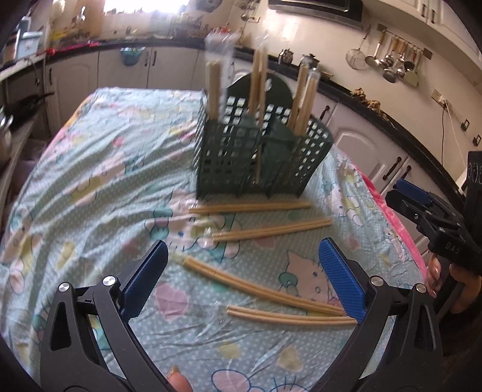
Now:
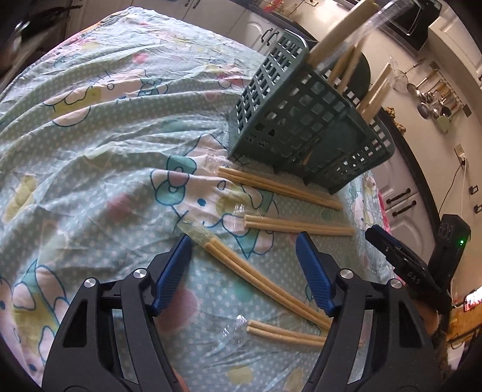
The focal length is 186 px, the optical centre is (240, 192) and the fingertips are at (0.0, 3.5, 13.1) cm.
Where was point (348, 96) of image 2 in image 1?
[276, 112]
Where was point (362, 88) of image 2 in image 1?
[286, 99]
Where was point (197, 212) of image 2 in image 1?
[178, 241]
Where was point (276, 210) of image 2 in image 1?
[239, 224]
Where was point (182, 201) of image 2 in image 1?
[168, 235]
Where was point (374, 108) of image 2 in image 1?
[306, 109]
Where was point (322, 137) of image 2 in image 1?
[255, 159]
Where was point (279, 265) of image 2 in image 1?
[248, 264]
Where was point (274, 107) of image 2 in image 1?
[205, 155]
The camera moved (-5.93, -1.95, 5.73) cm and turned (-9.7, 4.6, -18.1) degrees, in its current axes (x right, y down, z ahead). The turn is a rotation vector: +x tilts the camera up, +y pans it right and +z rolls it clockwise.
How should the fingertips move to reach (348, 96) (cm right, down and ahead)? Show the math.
Same point in image 1: (276, 112)
Lens distortion: too large to triangulate
Estimated depth: about 18.4 cm
Right of the camera: about 13.6 cm
Down from the camera: about -12.1 cm
From the fingertips = (right, down, depth) - fingertips = (13.6, -12.1, 18.4) - (0.0, 3.5, 13.1) = (13.6, -15.6, 5.3) cm
If I closed now, would that point be between the fingertips? no
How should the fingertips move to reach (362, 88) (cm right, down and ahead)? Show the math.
Same point in image 1: (286, 99)
Lens distortion: too large to triangulate
Estimated depth: about 17.1 cm
Right of the camera: about 15.6 cm
Down from the camera: about -13.1 cm
From the fingertips = (right, down, depth) - fingertips = (15.6, -13.1, 17.1) - (0.0, 3.5, 13.1) = (15.6, -16.6, 4.0) cm
If I closed now, would that point be between the fingertips? no
